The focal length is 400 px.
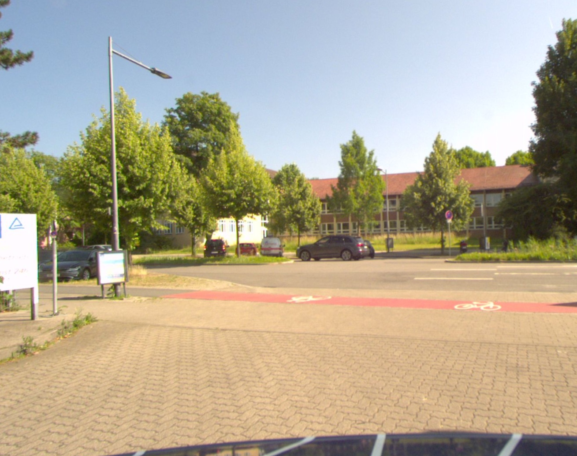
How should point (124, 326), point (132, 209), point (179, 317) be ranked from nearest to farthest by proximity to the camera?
point (124, 326) < point (179, 317) < point (132, 209)

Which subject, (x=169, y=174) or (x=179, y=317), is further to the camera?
(x=169, y=174)

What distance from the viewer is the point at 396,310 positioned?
8601mm

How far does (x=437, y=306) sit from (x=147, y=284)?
41.1 ft

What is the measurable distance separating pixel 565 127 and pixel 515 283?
28346 millimetres

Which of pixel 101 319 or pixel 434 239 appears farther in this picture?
pixel 434 239

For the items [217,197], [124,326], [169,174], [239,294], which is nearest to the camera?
[124,326]

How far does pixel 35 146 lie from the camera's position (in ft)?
48.1

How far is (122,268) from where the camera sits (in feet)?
41.5

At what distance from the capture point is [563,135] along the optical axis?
27024 millimetres

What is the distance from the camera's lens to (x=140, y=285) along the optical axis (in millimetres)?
17751

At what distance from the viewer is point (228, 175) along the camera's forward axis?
2633cm

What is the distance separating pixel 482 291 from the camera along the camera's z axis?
37.4 feet

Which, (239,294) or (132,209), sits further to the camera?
(132,209)

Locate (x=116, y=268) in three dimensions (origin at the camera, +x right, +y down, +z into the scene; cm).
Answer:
(-456, 113, 1262)

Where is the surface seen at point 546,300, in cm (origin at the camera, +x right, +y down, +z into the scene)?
(650, 185, 893)

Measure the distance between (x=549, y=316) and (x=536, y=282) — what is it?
6.55m

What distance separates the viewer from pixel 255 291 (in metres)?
14.5

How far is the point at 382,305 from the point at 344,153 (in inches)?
1651

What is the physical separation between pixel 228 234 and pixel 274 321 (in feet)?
189

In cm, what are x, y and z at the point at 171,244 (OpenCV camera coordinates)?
(-1412, 219, 5657)

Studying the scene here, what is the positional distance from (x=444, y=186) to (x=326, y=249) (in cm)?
916

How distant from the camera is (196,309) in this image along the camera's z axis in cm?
1071
